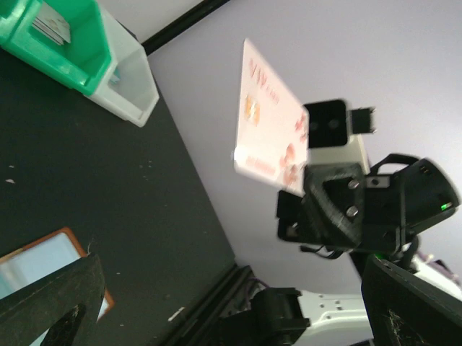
### Which side of the fingers is the pinkish-white credit card on, and how far over (inches)?
right by 0.7

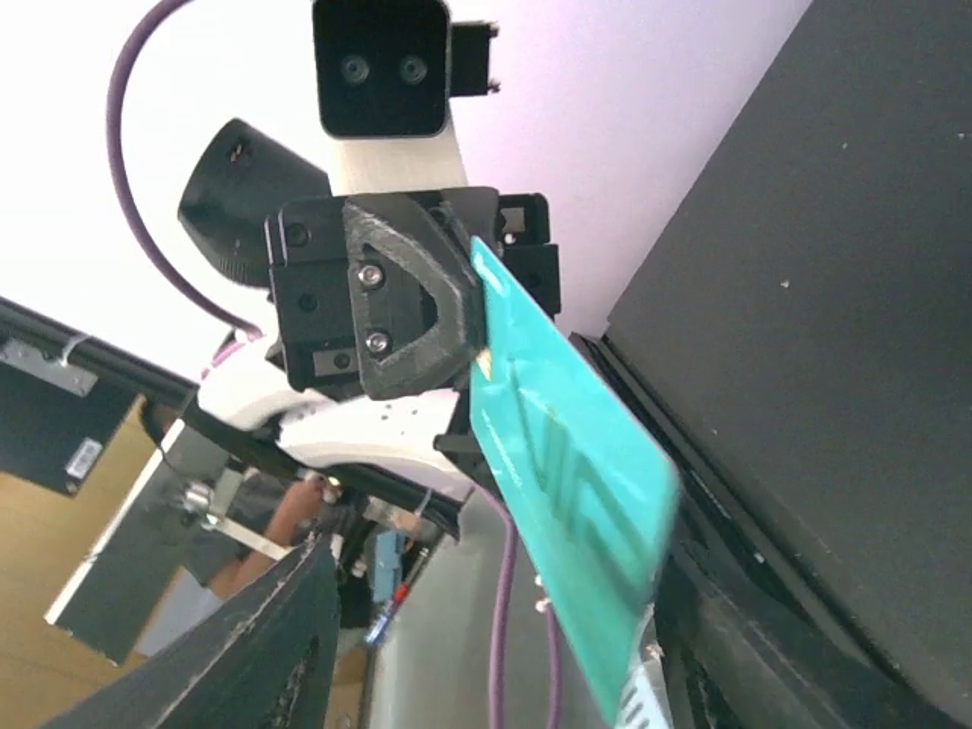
### Which side of the fingers is the thin teal plastic card on, and how far over (inches)?
right by 0.5

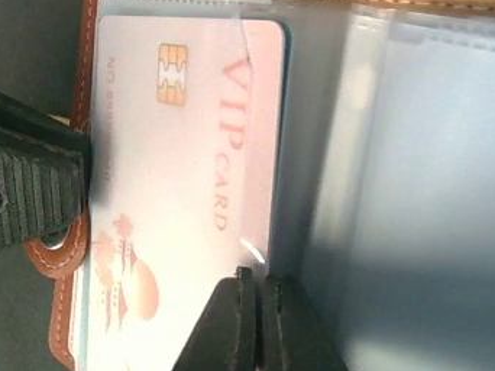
### Which side of the fingers is the thin credit card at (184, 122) on, and how far over (inches)?
left by 0.5

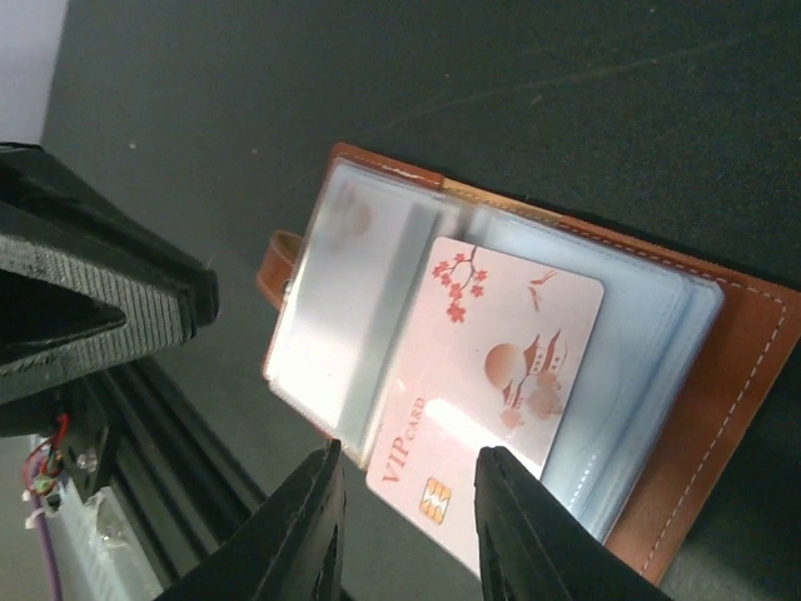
### Which side of the fingers is the pinkish-white VIP card on, and how far over (inches)?
right by 0.8

